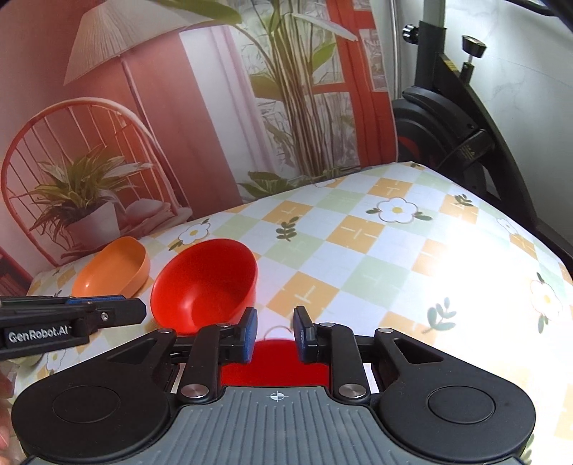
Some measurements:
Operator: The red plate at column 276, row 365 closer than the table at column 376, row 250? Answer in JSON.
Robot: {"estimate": true}
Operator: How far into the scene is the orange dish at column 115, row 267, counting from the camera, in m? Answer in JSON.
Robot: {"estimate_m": 0.409}
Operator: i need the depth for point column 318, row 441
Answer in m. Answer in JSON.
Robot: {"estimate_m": 0.042}
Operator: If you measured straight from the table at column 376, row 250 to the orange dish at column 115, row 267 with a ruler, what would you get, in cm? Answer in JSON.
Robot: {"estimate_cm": 41.5}
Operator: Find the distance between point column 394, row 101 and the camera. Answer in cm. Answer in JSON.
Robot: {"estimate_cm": 60.1}
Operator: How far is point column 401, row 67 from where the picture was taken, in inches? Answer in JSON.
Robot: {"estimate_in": 28.0}
